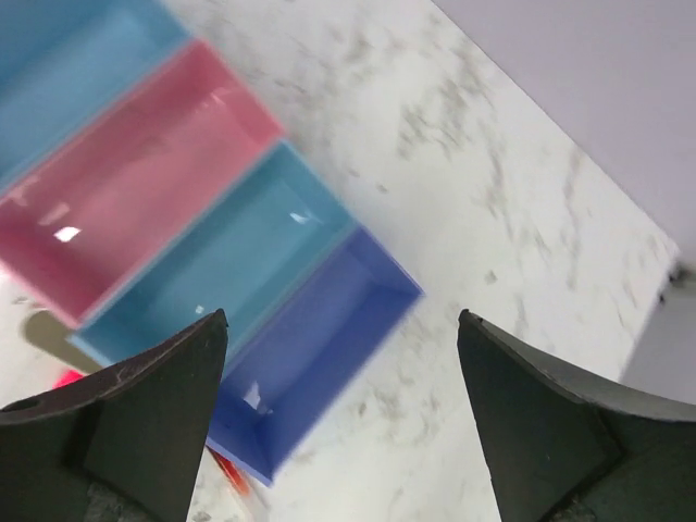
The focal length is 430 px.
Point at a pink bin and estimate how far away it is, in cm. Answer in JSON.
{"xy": [104, 203], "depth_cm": 29.5}
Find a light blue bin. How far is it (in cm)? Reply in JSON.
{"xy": [73, 54], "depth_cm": 28.3}
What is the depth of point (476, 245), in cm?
40.8
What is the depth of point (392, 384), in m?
0.382
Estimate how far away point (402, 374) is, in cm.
38.5
